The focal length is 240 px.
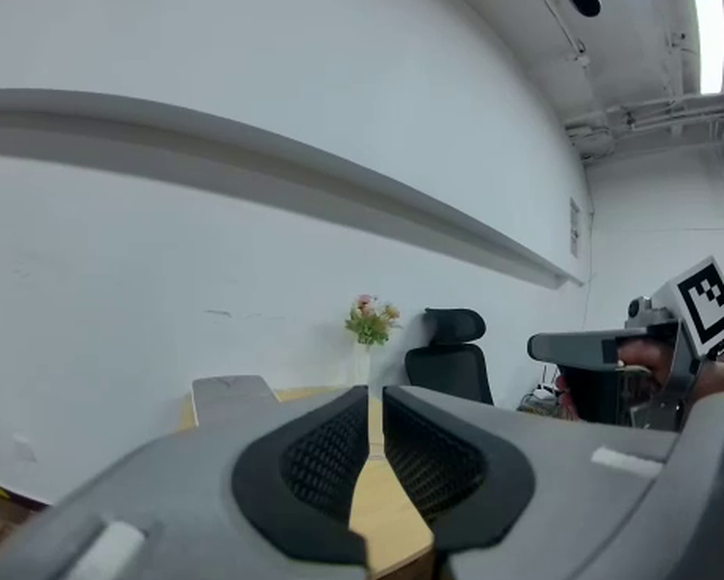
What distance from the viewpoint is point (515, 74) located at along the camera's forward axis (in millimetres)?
1271

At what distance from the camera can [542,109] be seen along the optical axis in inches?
60.33

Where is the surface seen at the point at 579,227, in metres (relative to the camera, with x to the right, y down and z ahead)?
(2.540, -0.694, 2.089)

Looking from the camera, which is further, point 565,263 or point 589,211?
point 589,211

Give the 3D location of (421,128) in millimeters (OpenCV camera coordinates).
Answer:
(225, -631, 792)

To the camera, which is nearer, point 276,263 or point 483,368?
point 276,263

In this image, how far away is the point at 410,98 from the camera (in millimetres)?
756

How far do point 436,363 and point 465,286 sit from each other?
48.1 cm

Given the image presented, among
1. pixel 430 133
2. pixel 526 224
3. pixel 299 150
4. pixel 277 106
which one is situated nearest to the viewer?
pixel 277 106

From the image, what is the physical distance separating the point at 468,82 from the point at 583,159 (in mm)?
3051

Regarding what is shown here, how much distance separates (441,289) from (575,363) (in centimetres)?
102.4

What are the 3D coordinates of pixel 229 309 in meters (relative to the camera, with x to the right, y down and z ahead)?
(-0.419, 0.066, 0.703)

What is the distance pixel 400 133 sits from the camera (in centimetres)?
74.4

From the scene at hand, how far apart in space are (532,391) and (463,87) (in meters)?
2.545

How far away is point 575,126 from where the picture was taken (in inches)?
74.04

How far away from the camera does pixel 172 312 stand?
2.032ft

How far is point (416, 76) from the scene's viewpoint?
2.509 ft

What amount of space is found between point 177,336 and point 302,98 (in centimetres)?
80.5

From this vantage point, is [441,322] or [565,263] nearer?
[441,322]

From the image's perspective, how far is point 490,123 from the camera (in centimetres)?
104.6

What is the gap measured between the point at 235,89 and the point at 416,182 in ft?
2.120

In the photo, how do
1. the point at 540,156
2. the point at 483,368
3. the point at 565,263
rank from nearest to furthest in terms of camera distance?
the point at 483,368, the point at 540,156, the point at 565,263

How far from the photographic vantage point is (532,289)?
5.634 ft
